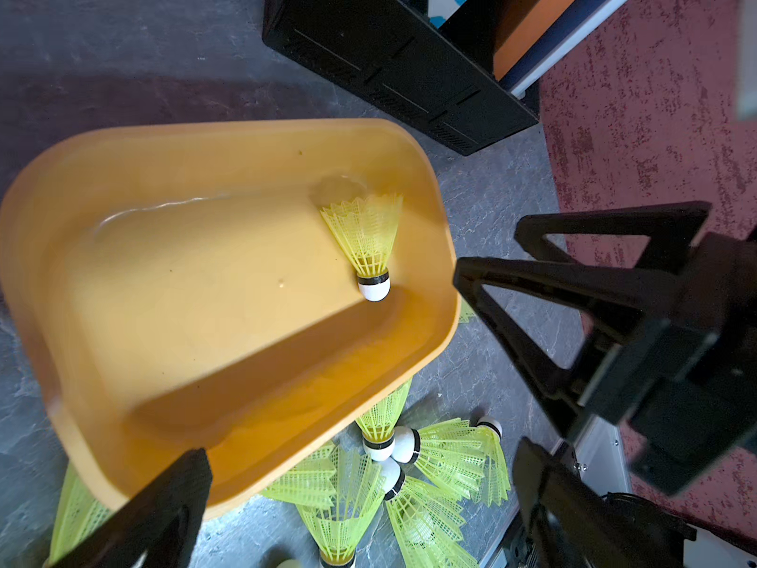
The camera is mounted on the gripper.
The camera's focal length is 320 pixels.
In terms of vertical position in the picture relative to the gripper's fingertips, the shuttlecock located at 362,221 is further up.
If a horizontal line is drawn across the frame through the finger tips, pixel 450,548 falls below it.
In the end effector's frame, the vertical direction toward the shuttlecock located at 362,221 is up.
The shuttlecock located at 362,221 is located 161 mm from the end effector's fingertips.
